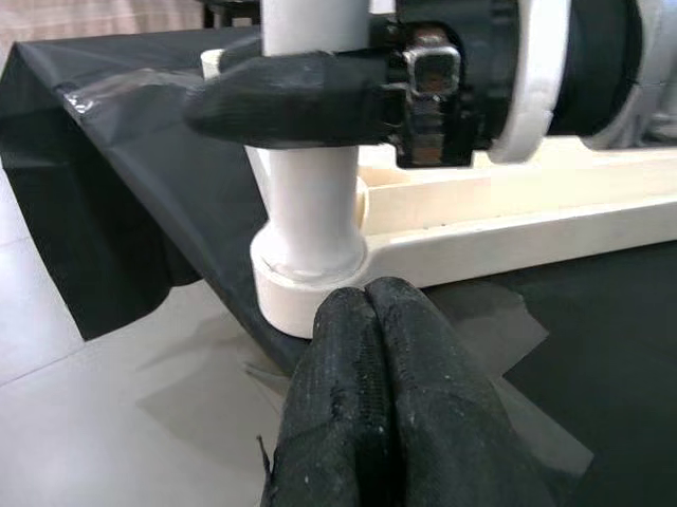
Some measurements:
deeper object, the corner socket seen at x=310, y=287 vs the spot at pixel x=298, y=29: the corner socket seen at x=310, y=287
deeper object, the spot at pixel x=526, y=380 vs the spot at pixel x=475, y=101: the spot at pixel x=526, y=380
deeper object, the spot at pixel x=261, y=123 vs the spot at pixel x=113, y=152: the spot at pixel x=113, y=152
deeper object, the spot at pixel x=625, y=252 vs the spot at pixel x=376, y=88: the spot at pixel x=625, y=252
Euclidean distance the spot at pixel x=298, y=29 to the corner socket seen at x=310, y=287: 11 cm
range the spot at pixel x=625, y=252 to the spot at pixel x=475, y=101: 24 cm
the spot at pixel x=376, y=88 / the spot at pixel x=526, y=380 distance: 16 cm
